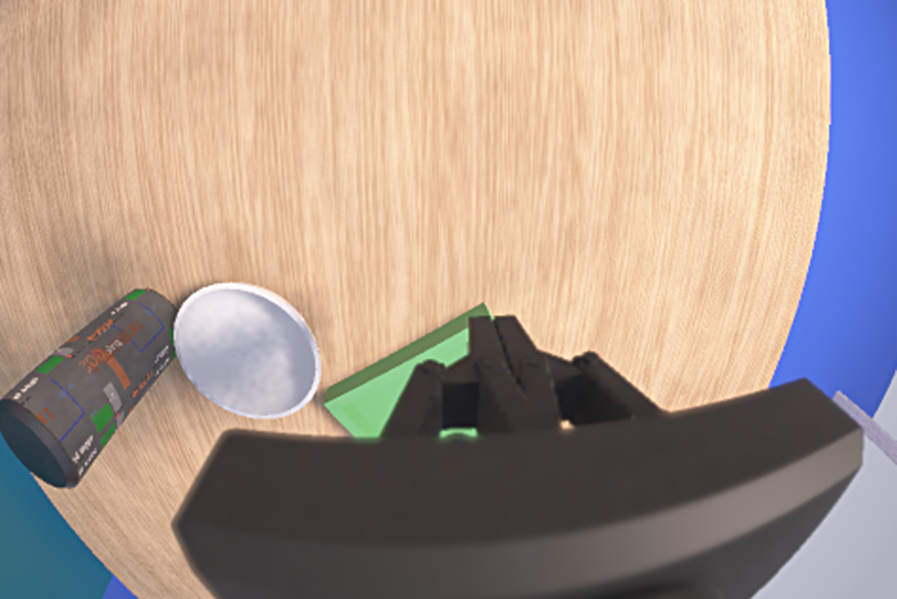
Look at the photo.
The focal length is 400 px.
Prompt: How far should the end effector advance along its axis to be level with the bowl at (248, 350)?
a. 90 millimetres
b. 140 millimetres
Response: a.

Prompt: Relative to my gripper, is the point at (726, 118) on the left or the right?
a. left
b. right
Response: b.

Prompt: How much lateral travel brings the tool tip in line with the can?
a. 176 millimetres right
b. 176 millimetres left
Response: b.

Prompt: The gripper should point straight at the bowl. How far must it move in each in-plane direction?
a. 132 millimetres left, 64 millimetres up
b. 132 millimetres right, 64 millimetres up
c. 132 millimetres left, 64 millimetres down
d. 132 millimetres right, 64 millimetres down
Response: c.

